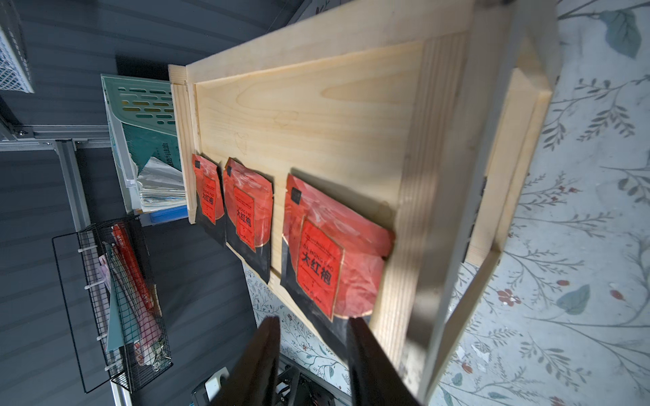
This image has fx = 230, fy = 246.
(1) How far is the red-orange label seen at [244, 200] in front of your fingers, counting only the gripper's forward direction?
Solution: ~11.2 cm
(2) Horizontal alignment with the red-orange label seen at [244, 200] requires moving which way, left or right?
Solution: left
